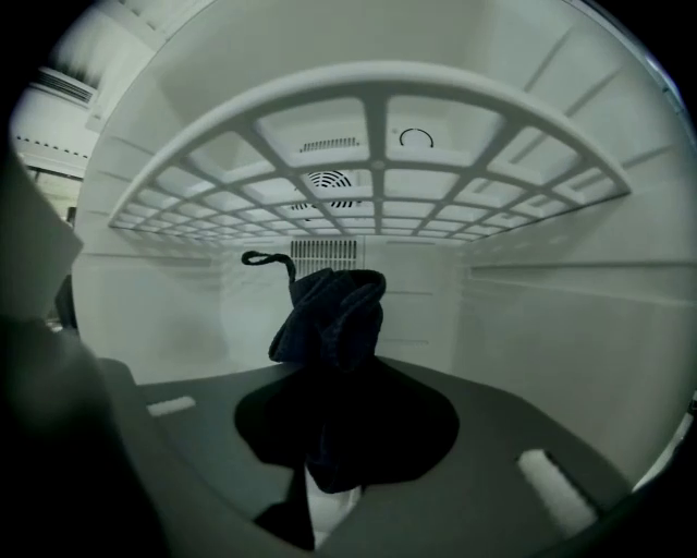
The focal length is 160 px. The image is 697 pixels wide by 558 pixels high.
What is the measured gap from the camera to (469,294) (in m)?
0.15

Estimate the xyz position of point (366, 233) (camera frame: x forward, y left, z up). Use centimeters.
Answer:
(16.4, -1.6, 4.3)

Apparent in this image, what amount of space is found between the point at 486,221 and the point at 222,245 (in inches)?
12.97

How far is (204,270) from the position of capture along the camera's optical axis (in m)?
0.20

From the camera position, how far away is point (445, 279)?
17.8 cm

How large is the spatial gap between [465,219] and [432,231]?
4.0cm

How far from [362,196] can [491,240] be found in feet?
0.41

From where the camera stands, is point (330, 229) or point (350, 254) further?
point (350, 254)

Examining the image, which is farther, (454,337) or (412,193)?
(454,337)

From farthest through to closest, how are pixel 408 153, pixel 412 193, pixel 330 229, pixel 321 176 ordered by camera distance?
pixel 321 176, pixel 330 229, pixel 412 193, pixel 408 153

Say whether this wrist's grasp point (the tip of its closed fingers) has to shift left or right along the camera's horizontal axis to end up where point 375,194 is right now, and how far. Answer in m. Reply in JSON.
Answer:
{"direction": "right", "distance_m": 0.019}

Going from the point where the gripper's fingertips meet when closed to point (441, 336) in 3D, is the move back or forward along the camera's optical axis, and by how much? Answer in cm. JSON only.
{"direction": "forward", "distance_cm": 7.2}

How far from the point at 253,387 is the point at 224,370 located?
0.25m

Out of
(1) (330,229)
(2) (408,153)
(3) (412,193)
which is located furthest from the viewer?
(1) (330,229)

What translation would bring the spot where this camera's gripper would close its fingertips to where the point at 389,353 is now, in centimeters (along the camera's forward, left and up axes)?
(8.4, -5.5, -4.4)

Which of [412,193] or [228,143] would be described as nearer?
[412,193]

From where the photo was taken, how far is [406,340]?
0.19m

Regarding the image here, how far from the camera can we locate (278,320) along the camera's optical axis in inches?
8.44

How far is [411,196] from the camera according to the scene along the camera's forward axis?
7.6cm

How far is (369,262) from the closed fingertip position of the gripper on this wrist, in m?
0.12

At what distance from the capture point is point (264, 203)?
8.6 cm

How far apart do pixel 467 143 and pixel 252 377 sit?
0.27m

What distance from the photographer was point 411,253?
0.607 ft

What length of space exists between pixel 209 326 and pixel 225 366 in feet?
0.25

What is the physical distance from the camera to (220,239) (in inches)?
7.84

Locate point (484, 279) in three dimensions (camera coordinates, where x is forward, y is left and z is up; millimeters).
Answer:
(132, -127, -4)

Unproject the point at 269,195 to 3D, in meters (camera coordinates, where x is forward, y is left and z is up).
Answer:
(0.086, 0.048, 0.047)
